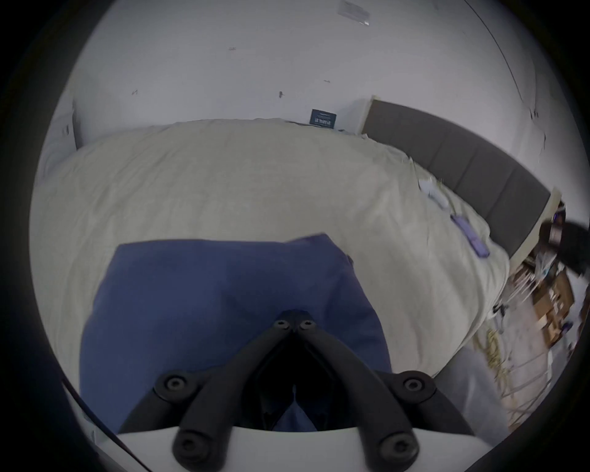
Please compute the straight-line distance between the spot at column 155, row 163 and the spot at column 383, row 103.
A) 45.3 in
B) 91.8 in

A) 45.3 in

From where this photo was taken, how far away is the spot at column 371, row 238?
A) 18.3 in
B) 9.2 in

B) 9.2 in

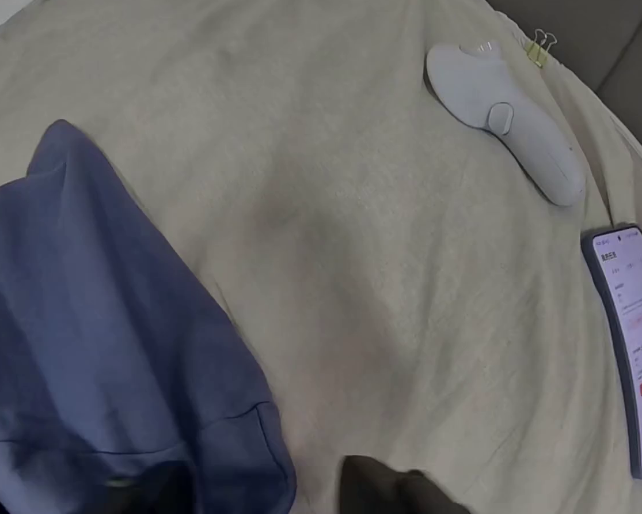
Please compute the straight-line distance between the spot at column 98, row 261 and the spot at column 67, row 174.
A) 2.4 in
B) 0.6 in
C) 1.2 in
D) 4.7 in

A) 2.4 in

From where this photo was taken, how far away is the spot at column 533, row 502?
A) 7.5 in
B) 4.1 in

B) 4.1 in

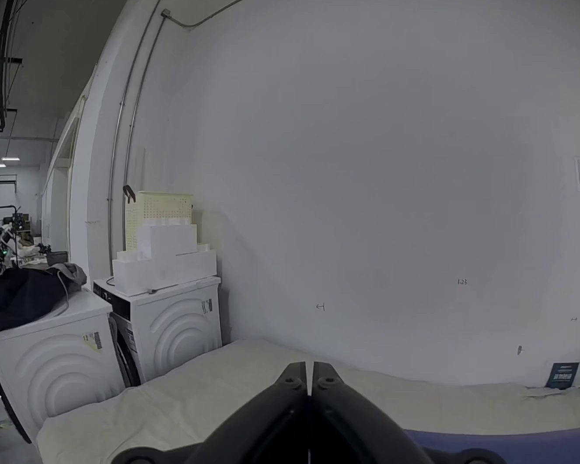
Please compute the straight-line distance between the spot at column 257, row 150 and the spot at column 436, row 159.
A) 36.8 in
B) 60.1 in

A) 36.8 in

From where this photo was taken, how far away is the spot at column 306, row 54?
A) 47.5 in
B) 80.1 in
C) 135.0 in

A) 47.5 in

